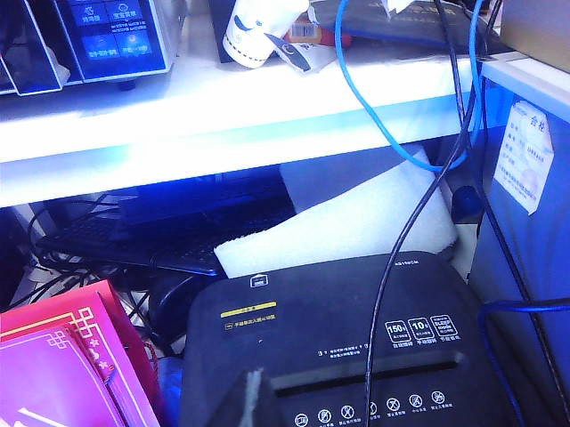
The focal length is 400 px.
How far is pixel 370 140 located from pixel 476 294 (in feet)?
0.740

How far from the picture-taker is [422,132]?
17.72 inches

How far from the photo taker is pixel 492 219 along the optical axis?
0.402 metres

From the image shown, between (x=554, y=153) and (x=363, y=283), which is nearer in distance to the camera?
(x=554, y=153)

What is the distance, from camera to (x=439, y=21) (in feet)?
1.362

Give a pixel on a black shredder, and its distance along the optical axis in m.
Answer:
(338, 330), 0.437 m

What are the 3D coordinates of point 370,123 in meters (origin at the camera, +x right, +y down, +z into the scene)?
(0.090, -0.099, 0.449)

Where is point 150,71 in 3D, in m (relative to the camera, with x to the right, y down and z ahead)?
(-0.134, -0.134, 0.388)

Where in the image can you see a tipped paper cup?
(254, 36)

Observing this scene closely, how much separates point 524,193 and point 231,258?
0.343 meters

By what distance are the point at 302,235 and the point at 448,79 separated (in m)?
0.252

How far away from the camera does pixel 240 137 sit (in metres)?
0.433

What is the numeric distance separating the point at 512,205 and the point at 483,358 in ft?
0.501

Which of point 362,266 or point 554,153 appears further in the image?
point 362,266

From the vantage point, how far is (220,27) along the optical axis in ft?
1.470

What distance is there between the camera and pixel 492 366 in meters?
0.394

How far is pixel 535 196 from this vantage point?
355 mm

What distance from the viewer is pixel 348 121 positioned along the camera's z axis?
44.1 centimetres
